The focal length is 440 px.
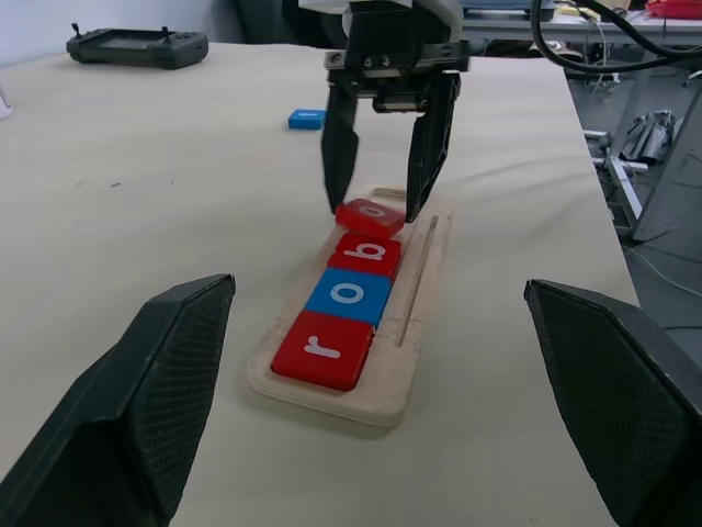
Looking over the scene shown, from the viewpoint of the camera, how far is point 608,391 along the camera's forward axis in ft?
0.232

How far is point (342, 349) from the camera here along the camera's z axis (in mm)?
152

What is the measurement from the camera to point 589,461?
76mm

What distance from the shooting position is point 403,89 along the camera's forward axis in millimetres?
215

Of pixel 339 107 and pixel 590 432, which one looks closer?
pixel 590 432

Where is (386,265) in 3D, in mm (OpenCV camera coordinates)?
(16, -1, 191)

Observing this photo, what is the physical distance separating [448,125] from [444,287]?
78 millimetres

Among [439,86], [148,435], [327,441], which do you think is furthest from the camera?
[439,86]

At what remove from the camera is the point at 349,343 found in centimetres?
15.4

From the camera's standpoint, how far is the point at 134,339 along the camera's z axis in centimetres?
6.6

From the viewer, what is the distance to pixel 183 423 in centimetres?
7.2

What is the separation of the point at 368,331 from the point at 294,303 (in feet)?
0.118

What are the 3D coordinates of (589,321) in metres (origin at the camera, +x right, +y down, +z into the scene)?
(0.043, 0.010, 0.077)

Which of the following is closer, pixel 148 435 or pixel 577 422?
pixel 148 435

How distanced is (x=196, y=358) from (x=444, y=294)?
0.450 ft

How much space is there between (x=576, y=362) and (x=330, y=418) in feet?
0.284

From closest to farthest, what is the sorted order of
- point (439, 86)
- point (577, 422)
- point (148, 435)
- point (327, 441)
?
1. point (148, 435)
2. point (577, 422)
3. point (327, 441)
4. point (439, 86)

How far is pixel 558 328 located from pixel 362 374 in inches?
2.95

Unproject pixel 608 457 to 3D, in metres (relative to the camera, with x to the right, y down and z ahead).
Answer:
(0.043, 0.031, 0.071)

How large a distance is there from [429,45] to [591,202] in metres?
0.150

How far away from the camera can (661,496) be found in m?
0.060

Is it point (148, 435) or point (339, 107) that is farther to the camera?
point (339, 107)

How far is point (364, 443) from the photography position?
137mm
